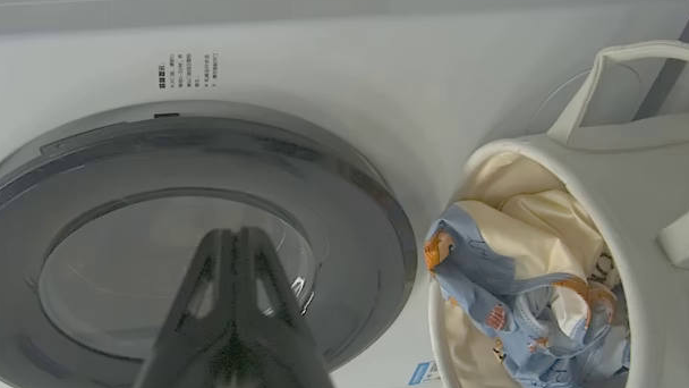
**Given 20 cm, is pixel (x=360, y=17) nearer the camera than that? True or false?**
false

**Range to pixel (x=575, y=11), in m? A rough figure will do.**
Its depth is about 0.49 m.

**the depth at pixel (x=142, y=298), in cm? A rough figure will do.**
Pixel (x=142, y=298) sits about 63 cm away.

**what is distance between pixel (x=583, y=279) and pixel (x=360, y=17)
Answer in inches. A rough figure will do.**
Estimated: 11 in.

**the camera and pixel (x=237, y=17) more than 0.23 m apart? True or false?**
true

